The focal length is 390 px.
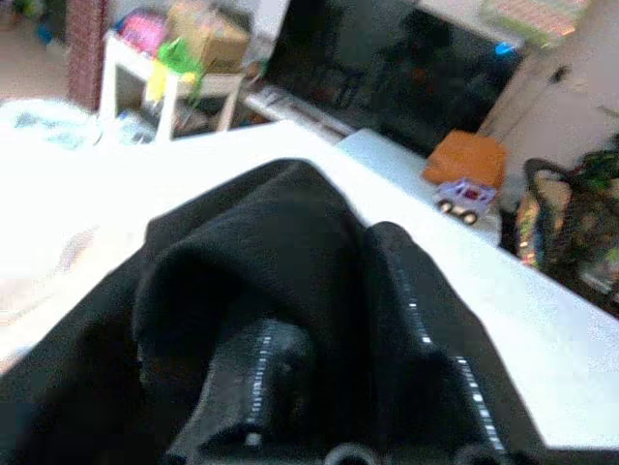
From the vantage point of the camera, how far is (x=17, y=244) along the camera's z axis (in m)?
0.279

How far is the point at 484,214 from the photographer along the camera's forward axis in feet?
4.305

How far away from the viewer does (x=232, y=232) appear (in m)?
0.069

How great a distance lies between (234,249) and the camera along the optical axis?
0.066 metres

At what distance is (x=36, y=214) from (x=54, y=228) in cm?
1.9

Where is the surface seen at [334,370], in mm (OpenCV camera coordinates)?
(4, 23, 65)

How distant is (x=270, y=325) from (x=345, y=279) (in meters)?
0.022

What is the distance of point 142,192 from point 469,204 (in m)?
1.125

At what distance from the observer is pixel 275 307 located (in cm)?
6.3

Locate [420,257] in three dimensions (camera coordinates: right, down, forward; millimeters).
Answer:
(21, 6, 76)

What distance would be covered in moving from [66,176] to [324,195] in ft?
1.126

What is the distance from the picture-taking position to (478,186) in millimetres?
1284

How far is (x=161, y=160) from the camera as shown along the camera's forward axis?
44.6 cm

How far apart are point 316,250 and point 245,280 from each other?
0.016 m

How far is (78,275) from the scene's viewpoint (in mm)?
287

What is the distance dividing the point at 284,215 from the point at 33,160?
0.380 meters

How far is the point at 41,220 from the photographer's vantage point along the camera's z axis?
1.008 ft

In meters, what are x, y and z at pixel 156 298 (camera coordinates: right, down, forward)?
(-0.027, 0.012, 0.069)
